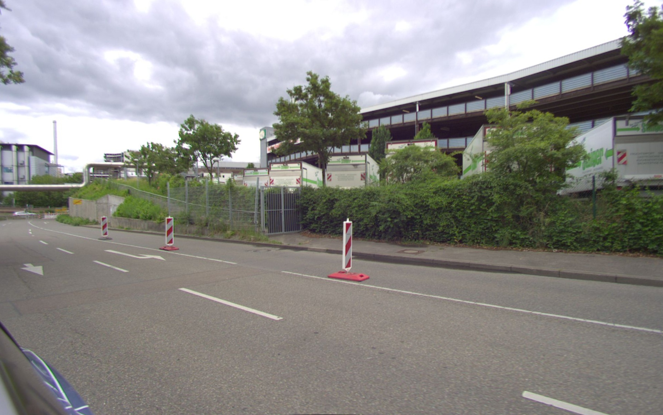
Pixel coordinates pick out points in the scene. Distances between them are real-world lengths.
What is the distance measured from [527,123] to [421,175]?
449cm

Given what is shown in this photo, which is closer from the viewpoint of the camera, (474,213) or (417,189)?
(474,213)

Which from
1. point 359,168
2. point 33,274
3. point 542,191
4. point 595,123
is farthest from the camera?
point 359,168

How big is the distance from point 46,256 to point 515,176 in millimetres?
15469

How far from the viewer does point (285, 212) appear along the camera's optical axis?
1664 centimetres

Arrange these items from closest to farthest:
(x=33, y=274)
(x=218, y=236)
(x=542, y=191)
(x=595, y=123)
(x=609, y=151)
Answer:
1. (x=33, y=274)
2. (x=542, y=191)
3. (x=609, y=151)
4. (x=595, y=123)
5. (x=218, y=236)

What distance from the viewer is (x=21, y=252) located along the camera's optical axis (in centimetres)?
1250

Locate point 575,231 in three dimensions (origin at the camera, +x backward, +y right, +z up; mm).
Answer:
(-10071, 7296, -720)

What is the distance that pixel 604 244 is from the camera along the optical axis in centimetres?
969

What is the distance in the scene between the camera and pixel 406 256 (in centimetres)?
1032

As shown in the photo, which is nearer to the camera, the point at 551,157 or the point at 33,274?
the point at 33,274

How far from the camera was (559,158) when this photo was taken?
11.3 m

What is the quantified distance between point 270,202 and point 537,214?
1060 cm

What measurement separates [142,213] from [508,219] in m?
24.6

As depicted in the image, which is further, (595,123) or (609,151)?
(595,123)

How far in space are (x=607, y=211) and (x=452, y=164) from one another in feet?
17.9

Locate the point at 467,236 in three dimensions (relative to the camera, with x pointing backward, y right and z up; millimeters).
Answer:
(-12043, 4923, -1002)

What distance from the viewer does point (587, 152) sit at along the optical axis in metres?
11.2

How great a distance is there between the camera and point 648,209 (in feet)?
29.0

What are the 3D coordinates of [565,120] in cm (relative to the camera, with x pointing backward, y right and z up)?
(-1242, 861, 300)

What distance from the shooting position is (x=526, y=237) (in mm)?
10938

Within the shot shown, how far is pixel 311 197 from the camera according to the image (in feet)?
54.5

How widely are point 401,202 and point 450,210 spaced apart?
1.80m
